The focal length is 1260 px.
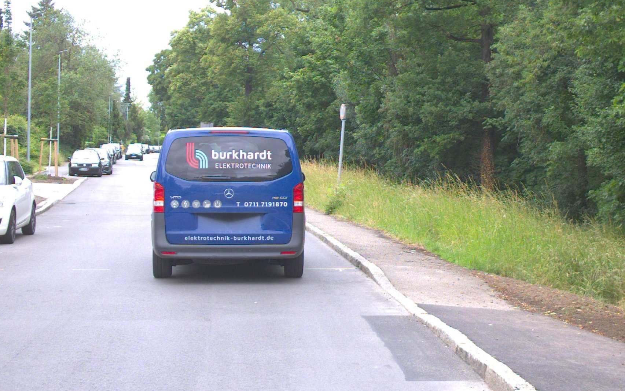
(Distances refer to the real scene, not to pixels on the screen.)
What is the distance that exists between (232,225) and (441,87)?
33.7 m

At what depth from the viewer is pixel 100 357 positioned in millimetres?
9570

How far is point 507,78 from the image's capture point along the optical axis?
4128 centimetres

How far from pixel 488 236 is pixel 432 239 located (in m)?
1.75

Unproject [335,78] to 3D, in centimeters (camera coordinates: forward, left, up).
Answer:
(6859, -124, 634)

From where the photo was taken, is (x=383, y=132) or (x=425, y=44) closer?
(x=425, y=44)

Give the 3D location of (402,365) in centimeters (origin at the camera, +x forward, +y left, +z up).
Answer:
(943, -67, -126)

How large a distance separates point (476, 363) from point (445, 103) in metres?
37.5

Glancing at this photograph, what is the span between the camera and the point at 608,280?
17631 mm

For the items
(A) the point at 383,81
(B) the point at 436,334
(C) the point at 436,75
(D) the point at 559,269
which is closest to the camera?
(B) the point at 436,334

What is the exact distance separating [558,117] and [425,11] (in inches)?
441

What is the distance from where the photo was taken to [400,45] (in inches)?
2096

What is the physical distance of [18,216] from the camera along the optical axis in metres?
20.8

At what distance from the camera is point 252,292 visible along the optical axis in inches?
552

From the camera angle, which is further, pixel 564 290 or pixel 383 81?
pixel 383 81

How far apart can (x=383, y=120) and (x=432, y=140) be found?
8.12 metres

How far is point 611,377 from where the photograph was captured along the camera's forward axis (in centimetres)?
835

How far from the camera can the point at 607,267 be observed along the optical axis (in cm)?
1858

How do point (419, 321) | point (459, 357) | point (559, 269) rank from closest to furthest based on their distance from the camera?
point (459, 357)
point (419, 321)
point (559, 269)

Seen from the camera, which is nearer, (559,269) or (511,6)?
(559,269)

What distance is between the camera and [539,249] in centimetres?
1928

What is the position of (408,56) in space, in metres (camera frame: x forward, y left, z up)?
(56.10, -4.28, 6.17)

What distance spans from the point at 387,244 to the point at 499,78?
21675 mm
